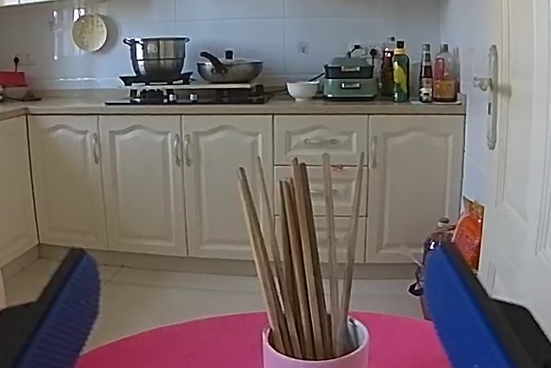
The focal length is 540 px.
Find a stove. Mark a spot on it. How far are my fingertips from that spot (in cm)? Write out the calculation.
Where the fingertips would meet: at (257, 255), depth ~ 13.1 cm
Stove: at (146, 93), depth ~ 254.2 cm
Forward = object depth - fingertip depth = 254.2 - 13.1 = 241.1 cm
Right of the fingertips ~ -53.6 cm
Down from the fingertips ~ -14.0 cm
Straight-line distance = sqrt(forward**2 + right**2 + down**2) = sqrt(241.1**2 + (-53.6)**2 + (-14.0)**2) = 247.4 cm
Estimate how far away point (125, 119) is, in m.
2.390
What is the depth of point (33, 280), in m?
2.268
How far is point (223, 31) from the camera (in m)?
2.737
